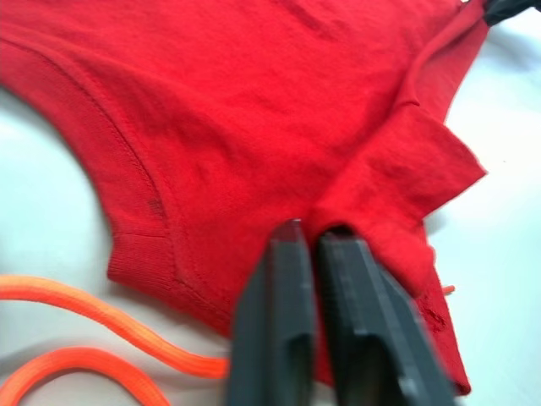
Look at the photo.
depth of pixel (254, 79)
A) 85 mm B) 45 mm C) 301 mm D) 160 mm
D
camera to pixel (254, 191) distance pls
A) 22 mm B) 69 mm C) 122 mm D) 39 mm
C
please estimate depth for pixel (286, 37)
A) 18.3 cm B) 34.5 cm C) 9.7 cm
A
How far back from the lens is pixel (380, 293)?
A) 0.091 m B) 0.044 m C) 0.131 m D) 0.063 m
D
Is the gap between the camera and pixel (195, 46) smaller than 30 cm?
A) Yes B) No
A
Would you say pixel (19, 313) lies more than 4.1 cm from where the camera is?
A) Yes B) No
A
